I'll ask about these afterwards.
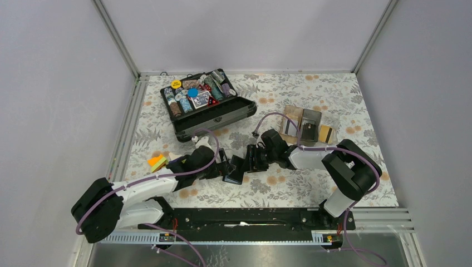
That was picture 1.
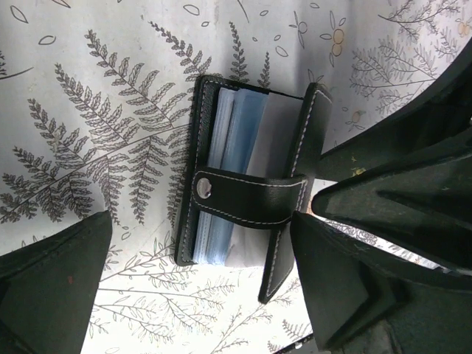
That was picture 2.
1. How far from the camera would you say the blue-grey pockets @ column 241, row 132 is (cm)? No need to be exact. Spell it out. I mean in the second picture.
Sixteen centimetres
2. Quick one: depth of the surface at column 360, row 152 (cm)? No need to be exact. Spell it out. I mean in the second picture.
Twenty centimetres
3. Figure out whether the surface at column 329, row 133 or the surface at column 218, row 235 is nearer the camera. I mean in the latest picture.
The surface at column 218, row 235
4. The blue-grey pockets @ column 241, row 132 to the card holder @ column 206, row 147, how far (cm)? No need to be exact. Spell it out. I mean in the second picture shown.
Two centimetres
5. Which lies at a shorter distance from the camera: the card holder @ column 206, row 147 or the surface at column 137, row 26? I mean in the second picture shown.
The surface at column 137, row 26
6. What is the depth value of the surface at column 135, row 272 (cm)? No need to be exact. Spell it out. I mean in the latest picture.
Seventeen centimetres
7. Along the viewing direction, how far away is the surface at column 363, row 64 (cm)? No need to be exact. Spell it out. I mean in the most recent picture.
Twenty-three centimetres
